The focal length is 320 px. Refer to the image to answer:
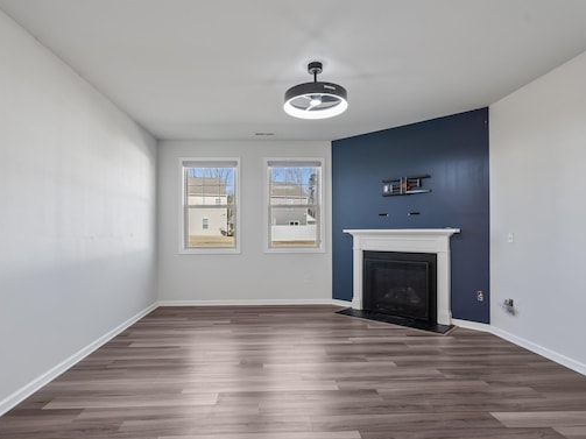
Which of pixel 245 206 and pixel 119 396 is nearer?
pixel 119 396

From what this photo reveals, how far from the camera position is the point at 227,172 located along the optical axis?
5128 mm

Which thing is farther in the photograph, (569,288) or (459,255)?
(459,255)

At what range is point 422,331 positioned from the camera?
3754mm

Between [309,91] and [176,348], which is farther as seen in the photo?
[176,348]

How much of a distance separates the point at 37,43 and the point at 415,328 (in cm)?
455

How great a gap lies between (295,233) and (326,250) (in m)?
0.58

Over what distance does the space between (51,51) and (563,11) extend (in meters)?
3.68

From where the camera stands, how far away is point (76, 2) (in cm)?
194

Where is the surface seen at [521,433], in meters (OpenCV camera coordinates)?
(1.30, 1.23, 1.84)

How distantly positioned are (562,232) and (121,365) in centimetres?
410

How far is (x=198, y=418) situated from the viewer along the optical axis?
189 cm

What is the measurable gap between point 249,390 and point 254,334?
1.27 m

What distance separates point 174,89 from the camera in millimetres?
3159

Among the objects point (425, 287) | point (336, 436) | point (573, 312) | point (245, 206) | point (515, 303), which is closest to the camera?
point (336, 436)

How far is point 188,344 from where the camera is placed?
320cm

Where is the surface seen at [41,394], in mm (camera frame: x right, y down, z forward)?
(-1811, 1255, 2121)

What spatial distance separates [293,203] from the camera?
5187mm

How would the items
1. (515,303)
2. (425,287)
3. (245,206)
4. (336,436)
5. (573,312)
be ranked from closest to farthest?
(336,436) < (573,312) < (515,303) < (425,287) < (245,206)

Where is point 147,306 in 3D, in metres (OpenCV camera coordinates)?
(-2.13, 1.28, 4.44)

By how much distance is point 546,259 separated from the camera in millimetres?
3117

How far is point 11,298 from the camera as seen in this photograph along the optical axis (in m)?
1.96

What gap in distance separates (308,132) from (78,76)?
9.35 feet
